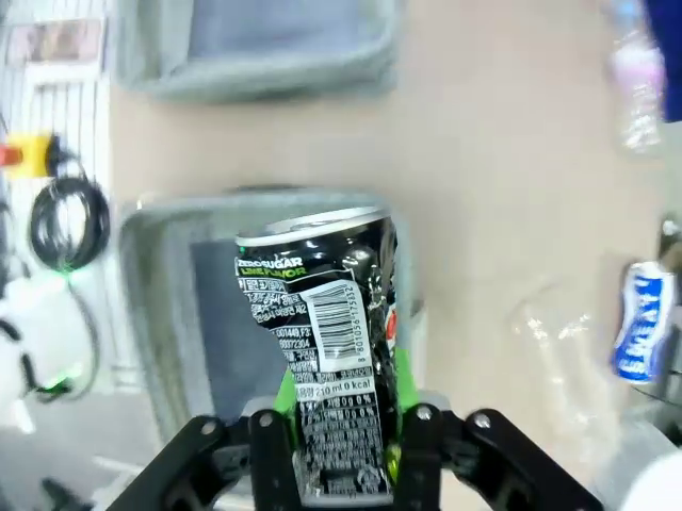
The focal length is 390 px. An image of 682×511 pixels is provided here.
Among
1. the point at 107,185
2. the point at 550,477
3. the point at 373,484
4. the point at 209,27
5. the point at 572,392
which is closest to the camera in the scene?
the point at 550,477

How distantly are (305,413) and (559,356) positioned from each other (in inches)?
14.08

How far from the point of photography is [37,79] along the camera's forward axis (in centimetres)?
37.2

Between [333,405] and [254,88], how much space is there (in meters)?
0.235

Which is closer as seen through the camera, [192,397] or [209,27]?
[209,27]

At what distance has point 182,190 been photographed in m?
0.339

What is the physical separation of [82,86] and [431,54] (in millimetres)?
494

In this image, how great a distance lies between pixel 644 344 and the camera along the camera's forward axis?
314 millimetres

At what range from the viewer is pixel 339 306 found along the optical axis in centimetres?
10.2

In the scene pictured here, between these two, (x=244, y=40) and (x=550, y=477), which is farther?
(x=244, y=40)

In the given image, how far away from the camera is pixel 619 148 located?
314 millimetres

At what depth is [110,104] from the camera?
32.3 cm

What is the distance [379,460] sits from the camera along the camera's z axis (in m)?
0.107

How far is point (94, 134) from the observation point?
45.7 cm

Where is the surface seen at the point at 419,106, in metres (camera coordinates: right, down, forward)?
(0.069, -0.139, 0.317)

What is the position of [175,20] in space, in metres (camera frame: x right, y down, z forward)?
(-0.160, -0.234, 0.293)

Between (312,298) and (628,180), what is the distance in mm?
392
